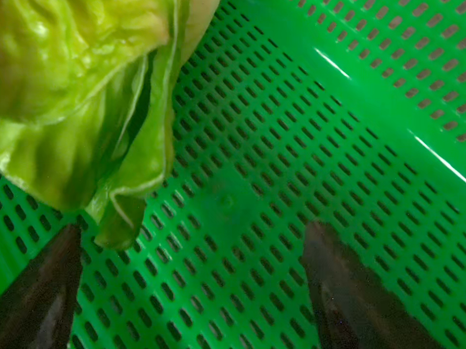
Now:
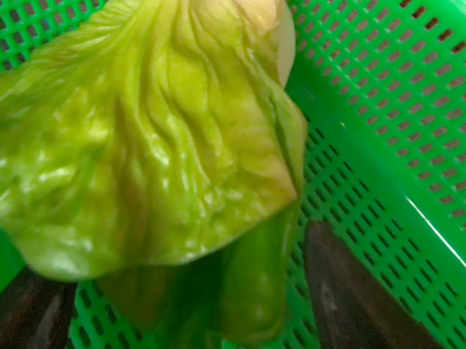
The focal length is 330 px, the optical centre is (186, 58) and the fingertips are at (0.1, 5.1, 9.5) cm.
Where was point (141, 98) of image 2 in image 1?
out of view
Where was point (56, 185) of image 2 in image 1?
out of view
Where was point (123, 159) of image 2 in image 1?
out of view
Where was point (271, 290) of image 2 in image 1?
[164, 144]
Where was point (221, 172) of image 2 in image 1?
[100, 36]
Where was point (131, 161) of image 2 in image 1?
[3, 35]
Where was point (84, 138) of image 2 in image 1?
out of view
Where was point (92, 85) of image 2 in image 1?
out of view
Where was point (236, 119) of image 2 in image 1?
out of view
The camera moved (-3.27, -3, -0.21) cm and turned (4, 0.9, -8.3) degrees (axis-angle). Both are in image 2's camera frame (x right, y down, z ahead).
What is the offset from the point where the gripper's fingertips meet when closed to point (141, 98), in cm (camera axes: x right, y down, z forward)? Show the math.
Match in image 1: out of view, so can't triangulate
Depth: about 9.5 cm
Right of the camera = (x - centre x) * depth / focal length = (141 - 186) * 9.5 / 330 = -1.3 cm
Down from the camera = (y - centre y) * depth / focal length = (98 - 58) * 9.5 / 330 = 1.2 cm
Offset = (right, down, depth) - fingertips = (-1.3, 1.2, 9.5) - (0.1, 5.1, 9.5) = (-1.4, -3.9, 0.0) cm
Is that point where the fingertips would close? no
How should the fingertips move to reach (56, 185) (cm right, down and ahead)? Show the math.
Match in image 1: out of view, so can't triangulate
Depth: about 8.0 cm
Right of the camera: about -3.2 cm
Down from the camera: about 2.9 cm
Offset = (right, down, depth) - fingertips = (-3.2, 2.9, 8.0) - (0.1, 5.1, 9.5) = (-3.3, -2.2, -1.5) cm
Is that point where the fingertips would close? no
